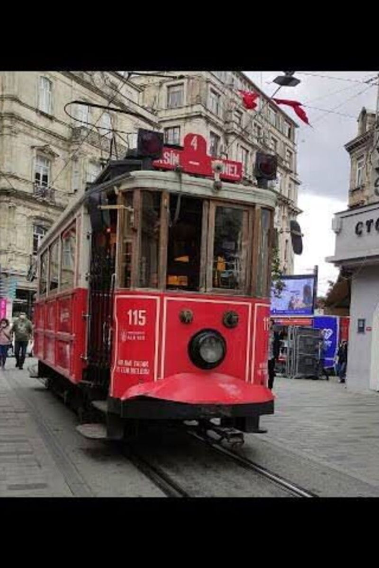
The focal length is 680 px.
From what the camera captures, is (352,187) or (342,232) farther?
(352,187)

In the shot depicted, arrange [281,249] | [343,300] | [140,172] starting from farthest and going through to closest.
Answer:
1. [281,249]
2. [343,300]
3. [140,172]

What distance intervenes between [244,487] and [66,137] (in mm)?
36758

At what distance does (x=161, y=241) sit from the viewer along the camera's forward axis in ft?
24.0

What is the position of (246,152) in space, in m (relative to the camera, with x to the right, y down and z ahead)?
(3.78, -8.70, 44.88)

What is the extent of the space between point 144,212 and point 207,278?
1.00m

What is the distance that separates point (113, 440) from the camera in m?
8.09

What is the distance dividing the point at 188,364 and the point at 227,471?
1.19 metres

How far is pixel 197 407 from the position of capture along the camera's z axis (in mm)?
6895

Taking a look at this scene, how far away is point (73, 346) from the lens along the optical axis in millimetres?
8852

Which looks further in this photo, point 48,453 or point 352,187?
point 352,187

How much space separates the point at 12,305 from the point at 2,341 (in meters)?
17.9

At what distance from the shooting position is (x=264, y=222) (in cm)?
787

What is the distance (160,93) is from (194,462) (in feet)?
131

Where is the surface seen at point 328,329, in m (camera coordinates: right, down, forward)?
(5.46, 1.80, 26.64)

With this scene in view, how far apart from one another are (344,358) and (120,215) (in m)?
17.2

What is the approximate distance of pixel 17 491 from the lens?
6.04m

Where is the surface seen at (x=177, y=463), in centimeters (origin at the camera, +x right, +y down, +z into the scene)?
(-13, 197, 746)

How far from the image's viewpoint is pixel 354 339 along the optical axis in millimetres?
17672

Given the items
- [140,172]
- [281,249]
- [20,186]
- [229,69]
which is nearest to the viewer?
[229,69]

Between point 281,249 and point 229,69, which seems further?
point 281,249

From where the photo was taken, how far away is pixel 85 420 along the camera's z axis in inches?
350

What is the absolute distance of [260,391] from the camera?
294 inches
